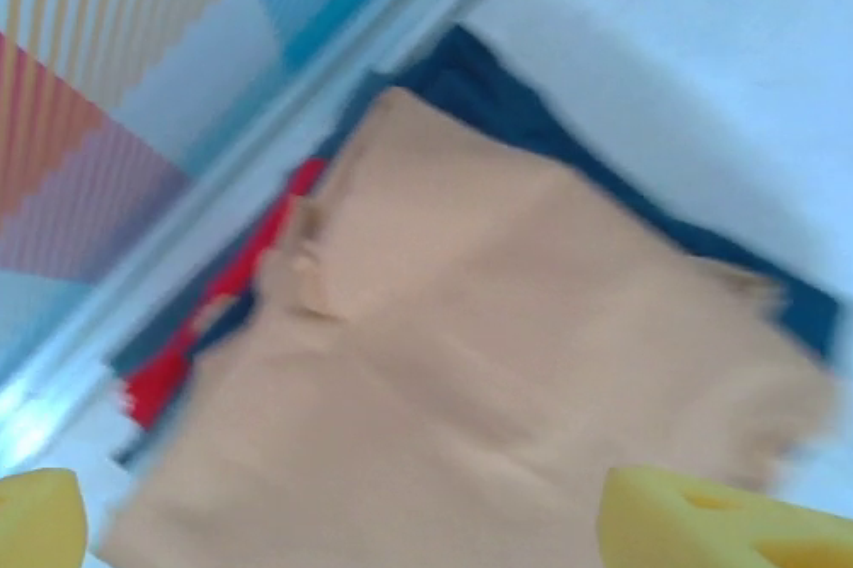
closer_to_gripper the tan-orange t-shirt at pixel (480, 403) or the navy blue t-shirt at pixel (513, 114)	tan-orange t-shirt
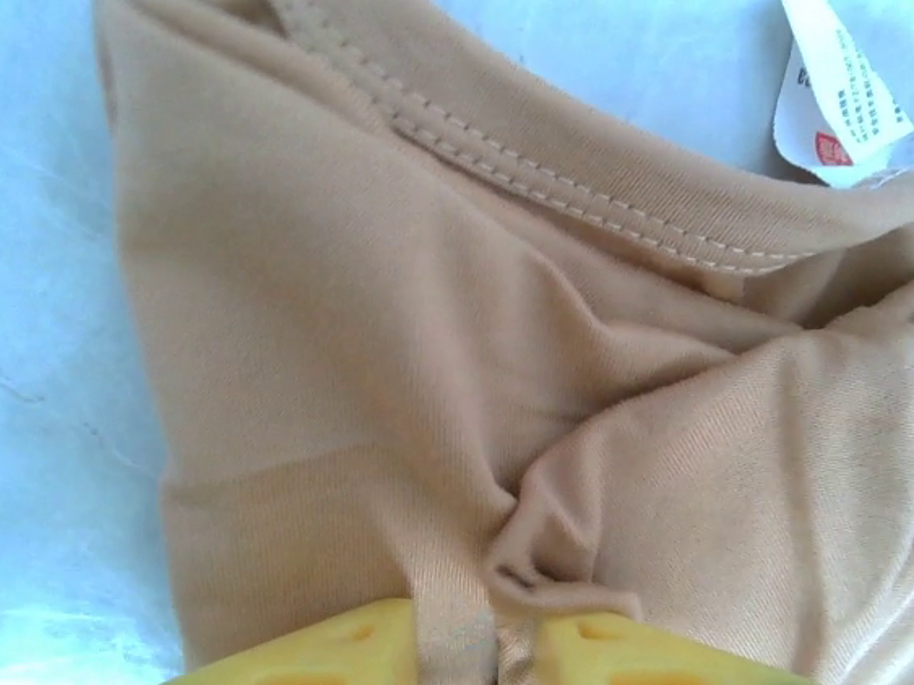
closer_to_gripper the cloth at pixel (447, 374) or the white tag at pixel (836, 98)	cloth
